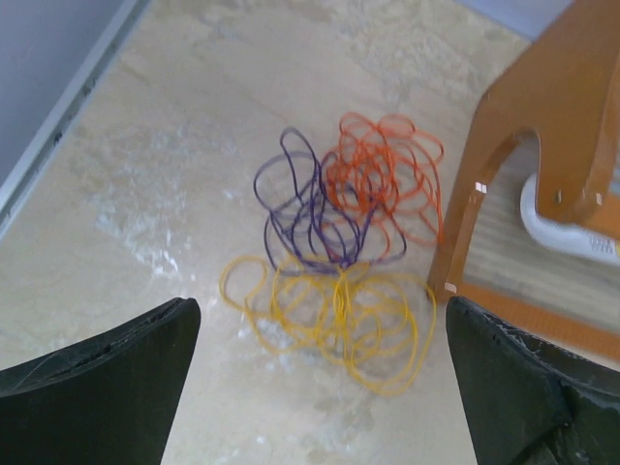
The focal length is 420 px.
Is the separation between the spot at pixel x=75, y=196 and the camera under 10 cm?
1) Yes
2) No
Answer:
2
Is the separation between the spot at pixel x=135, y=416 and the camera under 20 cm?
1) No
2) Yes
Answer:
2
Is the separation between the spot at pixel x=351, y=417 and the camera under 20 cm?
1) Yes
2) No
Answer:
2
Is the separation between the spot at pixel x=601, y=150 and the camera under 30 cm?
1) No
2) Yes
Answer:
2
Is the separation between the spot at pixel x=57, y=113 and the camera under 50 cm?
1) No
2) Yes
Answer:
2
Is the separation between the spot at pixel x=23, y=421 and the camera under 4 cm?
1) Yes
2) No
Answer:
2
